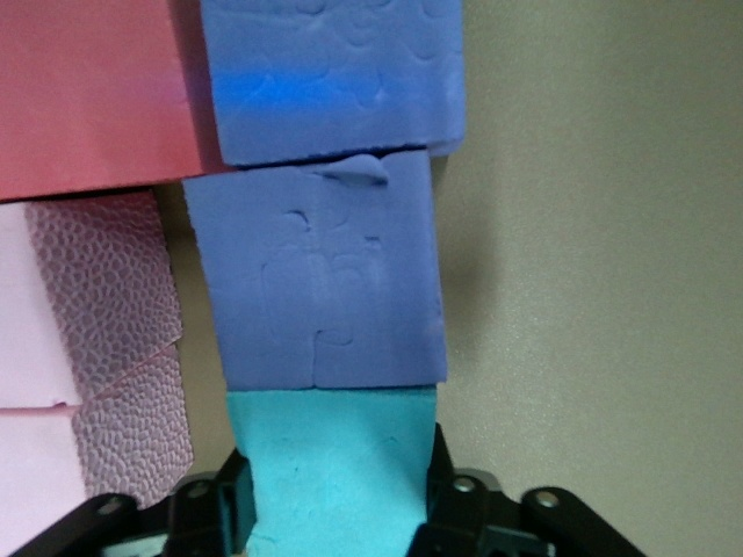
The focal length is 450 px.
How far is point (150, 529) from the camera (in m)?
0.106
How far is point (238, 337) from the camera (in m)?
0.118
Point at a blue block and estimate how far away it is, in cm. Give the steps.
Location: (331, 464)
Opposite edges: (252, 473), (426, 472)
Span in the image = √((426 − 252)² + (473 − 472)²) = 174 px
True span ≈ 5.0 cm
Distance from the camera = focal length × true span / span in the image = 450 × 5.0 / 174 = 12.9 cm
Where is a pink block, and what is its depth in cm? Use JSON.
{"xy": [70, 348], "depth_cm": 12.8}
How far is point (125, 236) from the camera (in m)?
0.155
